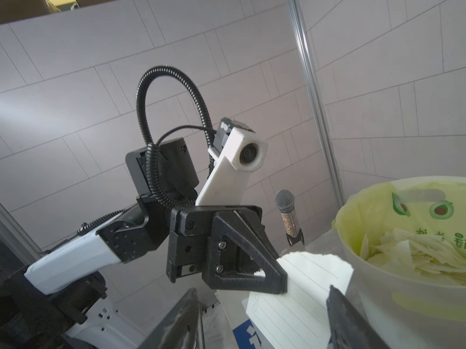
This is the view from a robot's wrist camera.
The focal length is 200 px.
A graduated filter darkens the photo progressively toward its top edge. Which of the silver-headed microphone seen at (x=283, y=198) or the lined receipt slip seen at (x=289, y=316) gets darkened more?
The silver-headed microphone.
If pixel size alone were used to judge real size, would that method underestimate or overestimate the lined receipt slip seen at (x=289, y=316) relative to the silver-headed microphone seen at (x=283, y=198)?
Overestimate.
